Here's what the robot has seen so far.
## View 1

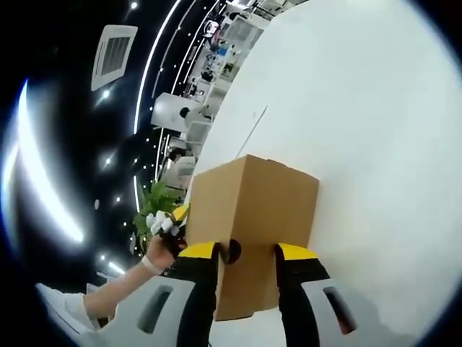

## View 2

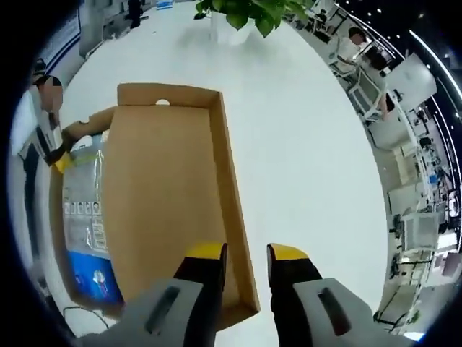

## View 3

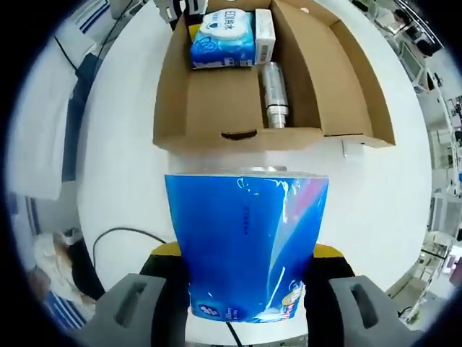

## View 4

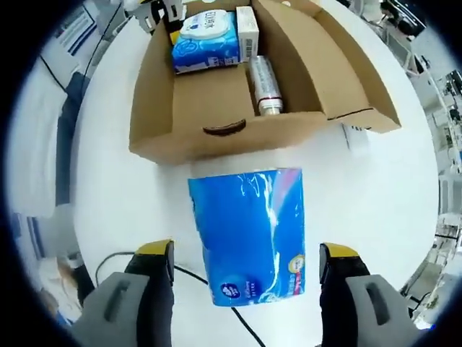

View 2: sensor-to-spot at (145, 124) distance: 6.6 inches
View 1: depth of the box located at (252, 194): 4.4 inches
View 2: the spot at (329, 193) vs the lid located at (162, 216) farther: the spot at (329, 193)
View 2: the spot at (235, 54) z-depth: 14.9 inches
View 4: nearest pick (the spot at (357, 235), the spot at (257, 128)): the spot at (257, 128)
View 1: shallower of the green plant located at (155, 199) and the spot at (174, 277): the spot at (174, 277)
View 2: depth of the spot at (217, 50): 14.5 inches
